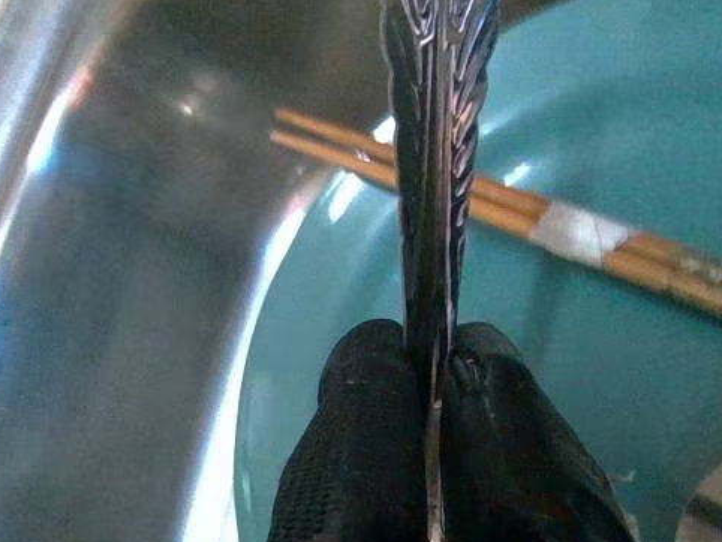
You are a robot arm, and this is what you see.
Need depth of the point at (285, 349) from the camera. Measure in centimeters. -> 20.3 cm.
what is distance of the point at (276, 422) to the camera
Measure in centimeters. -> 19.2 cm.
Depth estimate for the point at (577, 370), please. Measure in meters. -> 0.158 m.
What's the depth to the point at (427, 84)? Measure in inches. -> 3.5 in.
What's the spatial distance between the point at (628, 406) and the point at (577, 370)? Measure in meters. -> 0.017 m.
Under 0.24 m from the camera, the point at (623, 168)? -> Yep.
